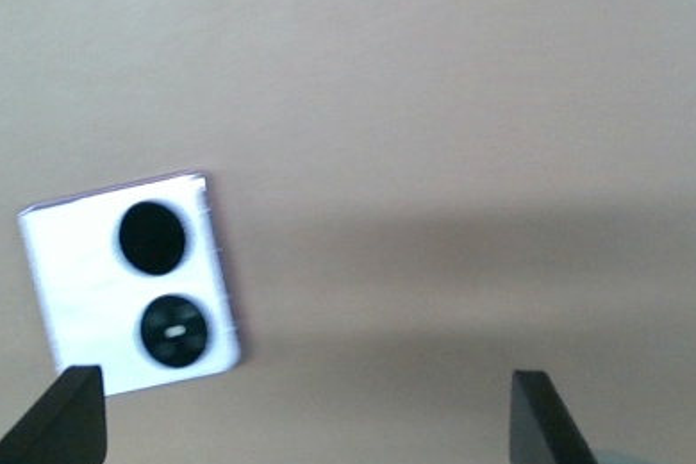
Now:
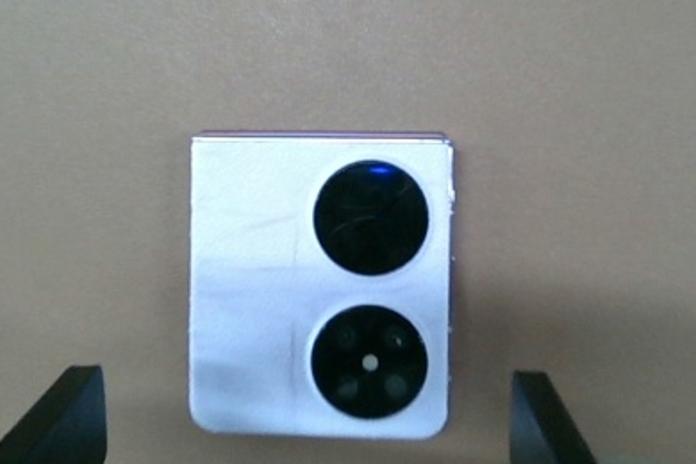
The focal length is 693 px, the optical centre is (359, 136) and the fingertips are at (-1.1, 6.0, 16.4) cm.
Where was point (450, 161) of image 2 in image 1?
[201, 185]
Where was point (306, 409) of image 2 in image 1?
[144, 370]
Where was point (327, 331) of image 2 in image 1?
[144, 317]
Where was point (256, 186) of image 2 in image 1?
[73, 234]
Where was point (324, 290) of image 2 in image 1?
[135, 292]
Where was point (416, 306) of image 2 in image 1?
[195, 287]
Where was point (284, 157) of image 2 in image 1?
[88, 210]
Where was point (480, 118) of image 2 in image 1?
[219, 151]
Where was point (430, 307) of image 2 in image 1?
[206, 286]
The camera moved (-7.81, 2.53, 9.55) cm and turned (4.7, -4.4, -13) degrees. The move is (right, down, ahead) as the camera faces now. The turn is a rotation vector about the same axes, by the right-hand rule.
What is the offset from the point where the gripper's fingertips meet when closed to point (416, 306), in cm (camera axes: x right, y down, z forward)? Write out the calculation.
Same point in image 1: (195, 287)
Lens distortion: small
With the camera's turn undone = (195, 287) rotated by (-4.7, 4.4, 13) degrees = (211, 309)
Disparity in x = 211 − 416 = -205 px
Pixels from centre = 211 − 359 = -148 px
Depth = (focal length × move right − pixels from centre × move ahead) / disparity = (693 × (-7.81) − (-148) × 9.55) / (-205) = (-5412.33 − (-1413.4)) / (-205) = -3998.93 / (-205) = 19.5 cm
Right of the camera = (x − centre x) × depth / focal length = (416 − 359) × 19.5 / 693 = 1.6 cm
Down from the camera = (y − centre y) × depth / focal length = (306 − 136) × 19.5 / 693 = 4.8 cm
Offset = (right, down, depth) − fingertips = (1.6, 4.8, 19.5) − (-1.1, 6.0, 16.4) = (2.7, -1.2, 3.1) cm
Between the fingers? no
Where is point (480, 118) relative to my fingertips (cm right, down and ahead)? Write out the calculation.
Same point in image 1: (219, 151)
Lens distortion: small
With the camera's turn undone = (219, 151) rotated by (-4.7, 4.4, 13) degrees = (267, 181)
Disparity in x = 267 − 480 = -213 px
Pixels from centre = 267 − 359 = -92 px
Depth = (focal length × move right − pixels from centre × move ahead) / disparity = (693 × (-7.81) − (-92) × 9.55) / (-213) = (-5412.33 − (-878.6)) / (-213) = -4533.73 / (-213) = 21.3 cm
Right of the camera = (x − centre x) × depth / focal length = (480 − 359) × 21.3 / 693 = 3.7 cm
Down from the camera = (y − centre y) × depth / focal length = (118 − 136) × 21.3 / 693 = -0.6 cm
Offset = (right, down, depth) − fingertips = (3.7, -0.6, 21.3) − (-1.1, 6.0, 16.4) = (4.8, -6.6, 4.9) cm
Between the fingers? no
